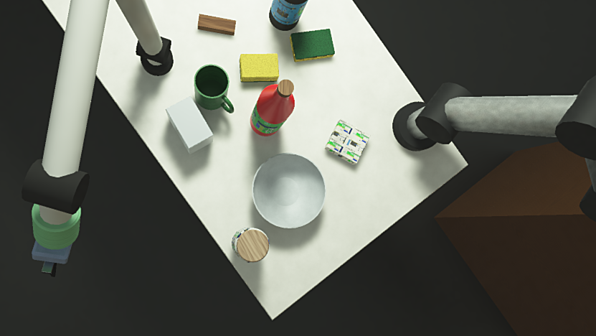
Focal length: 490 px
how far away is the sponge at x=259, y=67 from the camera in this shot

around 1.151 m

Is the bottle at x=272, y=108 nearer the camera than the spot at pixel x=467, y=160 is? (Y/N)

Y

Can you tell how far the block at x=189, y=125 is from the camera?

around 1.054 m

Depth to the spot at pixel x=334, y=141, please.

around 1.178 m

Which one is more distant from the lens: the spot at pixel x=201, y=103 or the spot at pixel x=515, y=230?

the spot at pixel x=515, y=230

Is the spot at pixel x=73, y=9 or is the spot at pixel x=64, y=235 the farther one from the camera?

the spot at pixel x=64, y=235

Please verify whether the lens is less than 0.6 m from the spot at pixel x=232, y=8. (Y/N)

N

